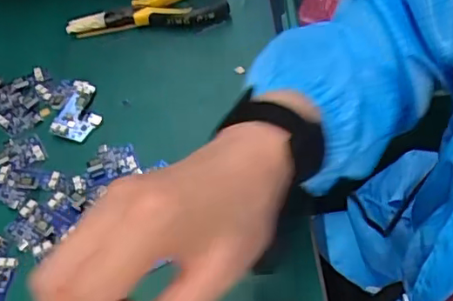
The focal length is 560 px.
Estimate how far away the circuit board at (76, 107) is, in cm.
50.5
